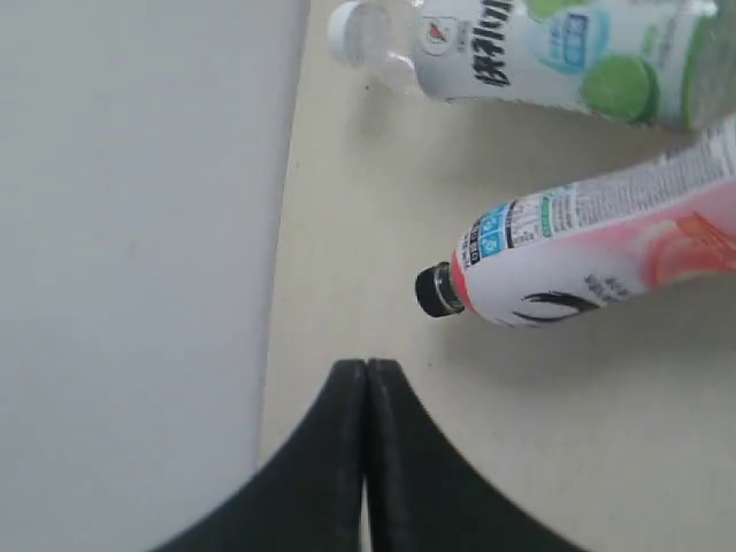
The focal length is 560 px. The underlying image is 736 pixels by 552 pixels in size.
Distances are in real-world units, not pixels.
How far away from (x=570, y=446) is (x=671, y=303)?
104 mm

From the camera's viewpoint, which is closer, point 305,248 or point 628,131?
point 628,131

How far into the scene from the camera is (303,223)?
476 mm

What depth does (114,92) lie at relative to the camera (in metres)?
0.362

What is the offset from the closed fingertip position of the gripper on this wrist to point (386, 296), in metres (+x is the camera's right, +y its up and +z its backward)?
(0.014, -0.002, -0.298)

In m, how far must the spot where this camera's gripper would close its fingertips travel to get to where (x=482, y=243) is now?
0.175

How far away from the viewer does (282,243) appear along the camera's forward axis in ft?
1.622

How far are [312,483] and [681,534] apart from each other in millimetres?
305

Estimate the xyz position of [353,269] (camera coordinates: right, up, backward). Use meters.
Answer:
(-0.009, -0.015, -0.439)

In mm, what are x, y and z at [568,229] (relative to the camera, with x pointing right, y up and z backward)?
(91, 9, -254)

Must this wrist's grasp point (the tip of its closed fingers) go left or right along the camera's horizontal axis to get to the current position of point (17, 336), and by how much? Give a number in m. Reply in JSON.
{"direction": "left", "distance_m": 0.211}

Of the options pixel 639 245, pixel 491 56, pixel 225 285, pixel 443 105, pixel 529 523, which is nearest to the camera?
pixel 529 523

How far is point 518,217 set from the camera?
0.273 m

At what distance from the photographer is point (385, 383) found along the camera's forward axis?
0.103 metres

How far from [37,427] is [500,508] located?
38.3 centimetres

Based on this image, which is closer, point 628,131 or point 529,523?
point 529,523

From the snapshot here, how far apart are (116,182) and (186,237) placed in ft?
0.227

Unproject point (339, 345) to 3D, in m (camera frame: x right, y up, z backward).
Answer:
(-0.021, -0.077, -0.456)

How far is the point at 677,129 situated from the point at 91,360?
1.218ft

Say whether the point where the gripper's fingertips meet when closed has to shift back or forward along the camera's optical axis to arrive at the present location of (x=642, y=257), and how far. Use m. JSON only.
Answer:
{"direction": "forward", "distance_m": 0.120}

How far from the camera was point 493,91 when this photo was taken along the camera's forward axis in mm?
290

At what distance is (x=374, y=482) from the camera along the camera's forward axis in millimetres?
95

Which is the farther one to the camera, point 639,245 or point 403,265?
point 403,265

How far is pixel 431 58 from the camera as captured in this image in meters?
0.300

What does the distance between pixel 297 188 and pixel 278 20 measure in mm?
131

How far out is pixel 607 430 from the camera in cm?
31.6

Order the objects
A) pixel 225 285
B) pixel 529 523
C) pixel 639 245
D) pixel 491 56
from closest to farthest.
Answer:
pixel 529 523
pixel 639 245
pixel 491 56
pixel 225 285
